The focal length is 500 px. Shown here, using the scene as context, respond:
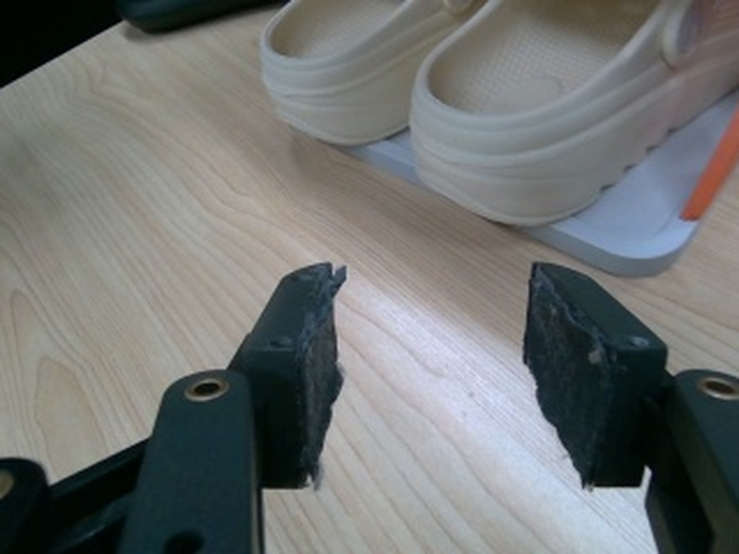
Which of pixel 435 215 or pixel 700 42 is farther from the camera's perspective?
pixel 435 215

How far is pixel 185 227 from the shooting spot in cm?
28.2

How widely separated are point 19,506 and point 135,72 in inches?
16.78

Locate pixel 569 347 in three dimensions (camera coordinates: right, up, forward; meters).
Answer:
(0.033, -0.012, 0.082)

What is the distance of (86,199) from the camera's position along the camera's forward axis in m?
0.320

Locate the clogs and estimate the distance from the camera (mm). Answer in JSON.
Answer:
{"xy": [550, 105], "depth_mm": 172}

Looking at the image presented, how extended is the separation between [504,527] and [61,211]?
12.21 inches

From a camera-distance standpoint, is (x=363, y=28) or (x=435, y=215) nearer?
(x=435, y=215)

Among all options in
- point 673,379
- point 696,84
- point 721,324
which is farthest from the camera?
point 696,84

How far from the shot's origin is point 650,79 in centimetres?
18.6

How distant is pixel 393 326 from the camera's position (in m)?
0.212

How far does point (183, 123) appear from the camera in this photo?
1.135ft

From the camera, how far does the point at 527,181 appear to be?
18.7 cm

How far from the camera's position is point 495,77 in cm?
22.3

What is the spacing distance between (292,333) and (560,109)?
0.141 meters

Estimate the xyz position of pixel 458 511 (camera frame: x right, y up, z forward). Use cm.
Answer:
(3.0, -7.8, 16.5)

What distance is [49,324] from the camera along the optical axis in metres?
0.264

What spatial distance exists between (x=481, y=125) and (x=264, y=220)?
0.135 metres
